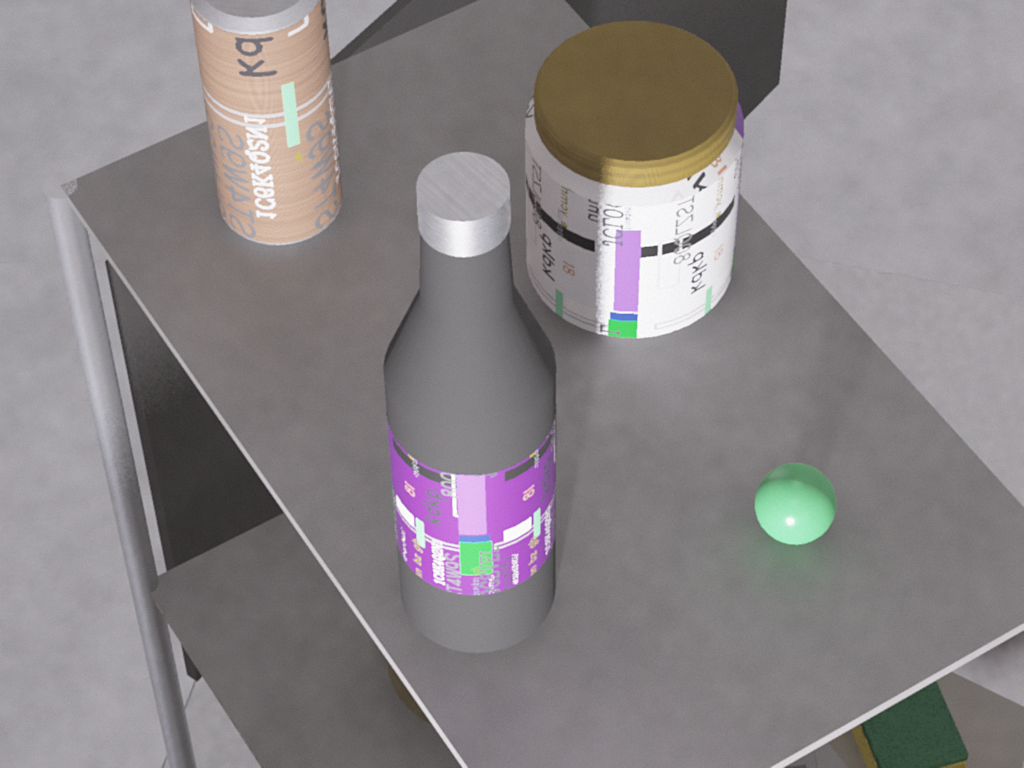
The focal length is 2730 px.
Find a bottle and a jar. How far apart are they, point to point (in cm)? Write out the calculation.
Bottle: at (471, 423), depth ≈ 92.4 cm
Jar: at (632, 178), depth ≈ 104.9 cm
Gap across the image ≈ 11.0 cm
Depth gap = 104.9 − 92.4 = 12.5 cm
Straight-line distance = √(gap across the image² + depth gap²) = √(11.0² + 12.5²) = 16.7 cm
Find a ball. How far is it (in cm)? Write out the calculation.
Pixel: (795, 503)
Edges: (755, 503), (835, 503)
Apparent size = 835 − 755 = 80 px
True size ≈ 3.1 cm
Depth = focal length × true size ÷ apparent size = 2730 × 3.1 ÷ 80 = 105.8 cm
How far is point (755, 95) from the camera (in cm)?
187.9
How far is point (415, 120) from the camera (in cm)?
120.6
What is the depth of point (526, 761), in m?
1.006
